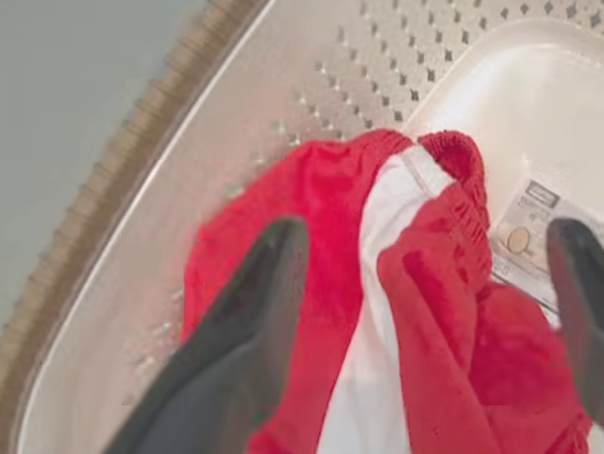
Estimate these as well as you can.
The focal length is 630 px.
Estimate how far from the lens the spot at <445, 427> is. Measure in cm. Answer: It's roughly 18.6 cm from the lens.
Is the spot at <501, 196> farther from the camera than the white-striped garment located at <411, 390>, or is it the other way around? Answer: My answer is the spot at <501, 196>.
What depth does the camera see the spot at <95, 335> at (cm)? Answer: It's roughly 20.7 cm from the lens.
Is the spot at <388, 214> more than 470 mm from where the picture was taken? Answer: no
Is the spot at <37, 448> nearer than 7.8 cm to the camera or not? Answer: no
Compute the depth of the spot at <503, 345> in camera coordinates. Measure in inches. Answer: About 8.3 in.
